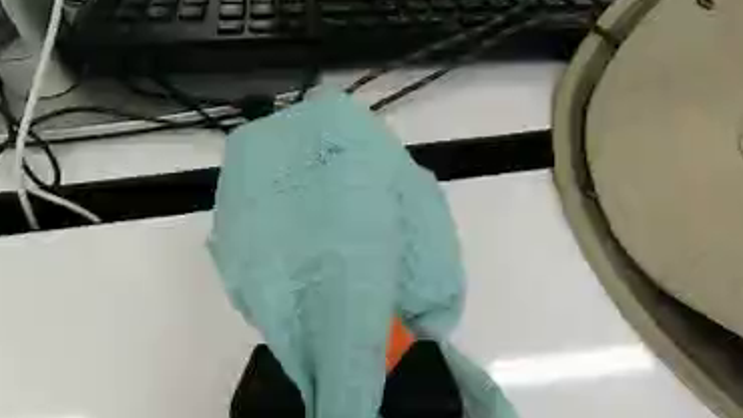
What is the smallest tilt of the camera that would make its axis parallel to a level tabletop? 50 degrees
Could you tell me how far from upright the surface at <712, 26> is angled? 75 degrees
